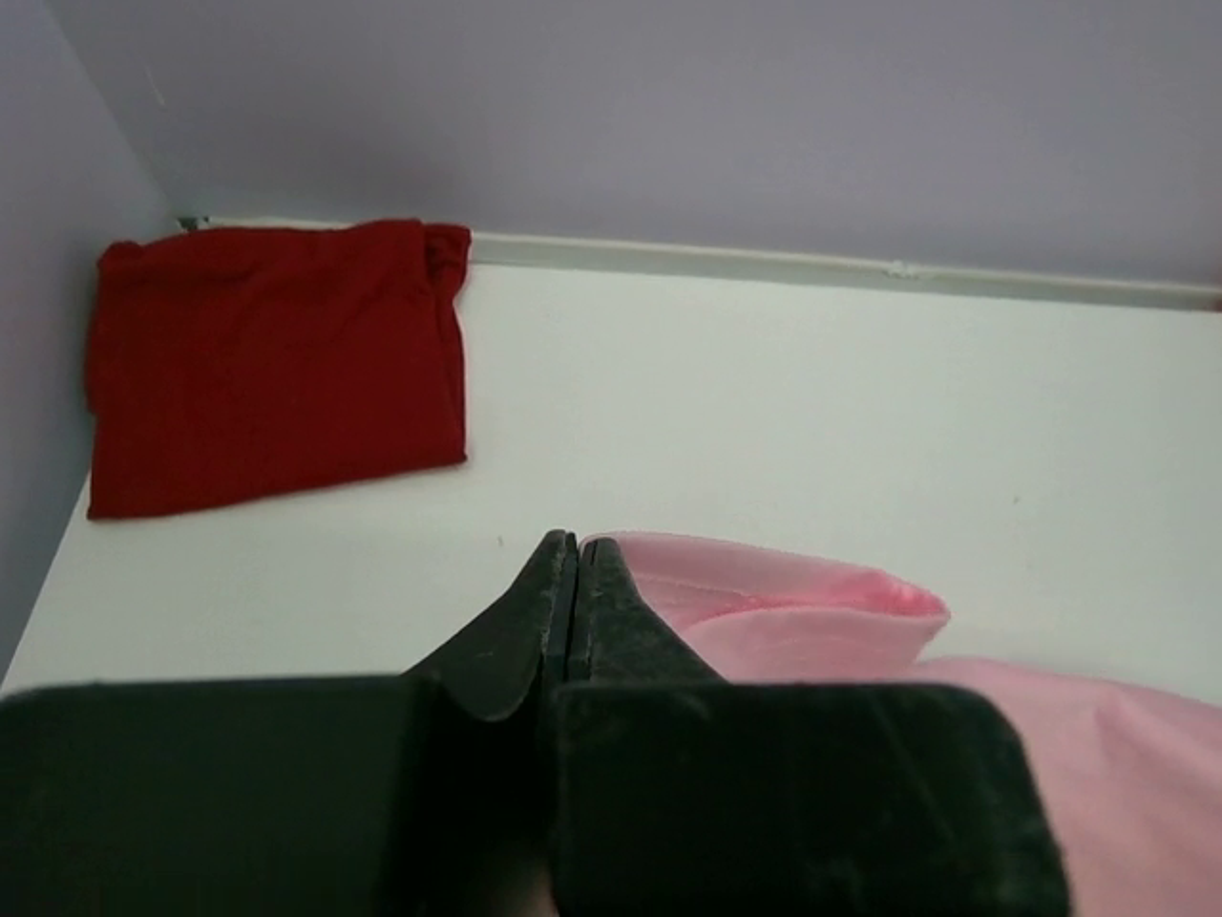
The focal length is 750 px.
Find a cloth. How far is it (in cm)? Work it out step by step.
Location: (264, 362)
Edges: (87, 377), (462, 358)
Span in pixels = √((462 − 87)² + (377 − 358)²) = 375 px
True span ≈ 25.0 cm
Depth = focal length × true span ÷ span in pixels = 750 × 25.0 ÷ 375 = 50.0 cm
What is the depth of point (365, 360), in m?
0.524
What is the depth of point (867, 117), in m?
0.525
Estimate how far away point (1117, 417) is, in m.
0.570
